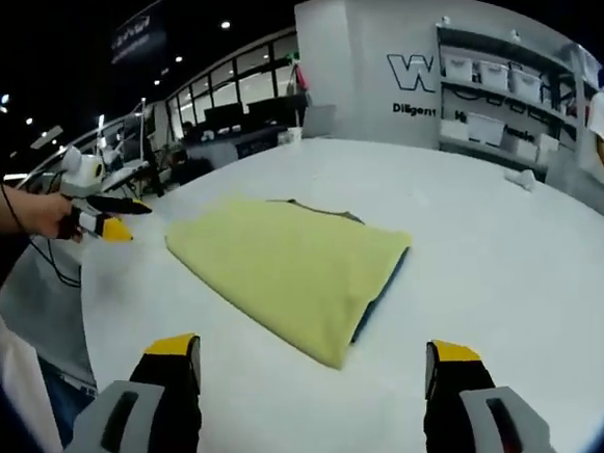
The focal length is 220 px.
Which is the far one, the surface at (256, 340) or the surface at (344, 269)? The surface at (344, 269).
Straight-line distance, the template at (364, 320) to the surface at (345, 102)? 262.3cm.
How far from the camera would you say the template at (364, 320) is? 18.9cm.
For this image, determine the depth of the surface at (297, 109). 247.4cm.
So how far away from us is the surface at (377, 90) in this picture? 216.2cm.
I'd like the distance from the camera to the surface at (458, 294). 19.0cm.
